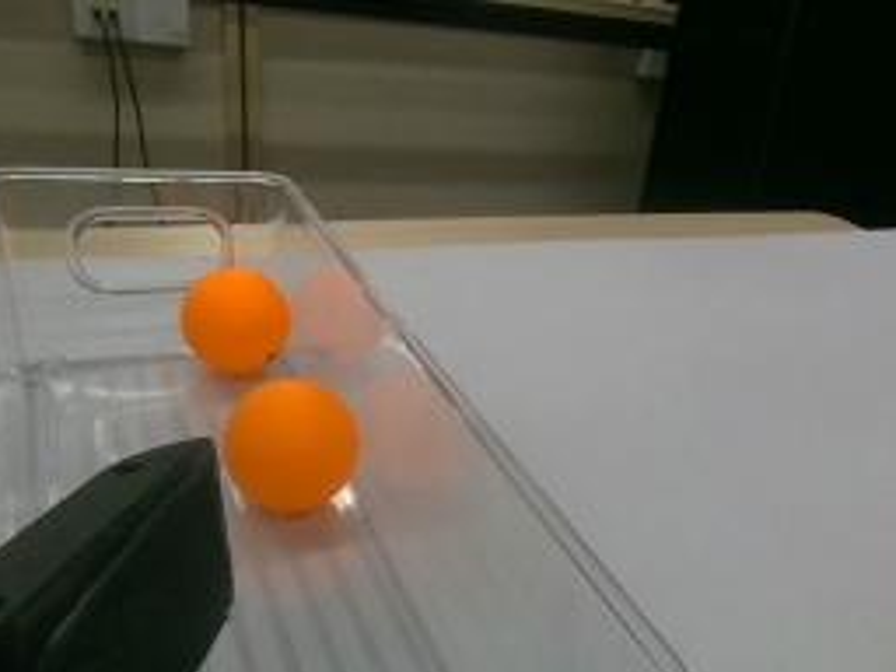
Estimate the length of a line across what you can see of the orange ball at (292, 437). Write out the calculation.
Real size: about 3.9 cm
Edges: (292, 379), (292, 512)
Size in pixels = 512 - 379 = 133 px
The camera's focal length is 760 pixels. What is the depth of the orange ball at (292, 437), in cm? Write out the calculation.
Depth = focal length * real size / size in pixels = 760 * 3.9 / 133 = 22.3 cm
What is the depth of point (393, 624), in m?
0.21
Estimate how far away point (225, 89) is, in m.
1.34
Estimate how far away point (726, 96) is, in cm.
132.0
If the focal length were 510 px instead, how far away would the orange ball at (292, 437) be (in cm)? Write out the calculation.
Depth = focal length * real size / size in pixels = 510 * 3.9 / 133 = 15.0 cm
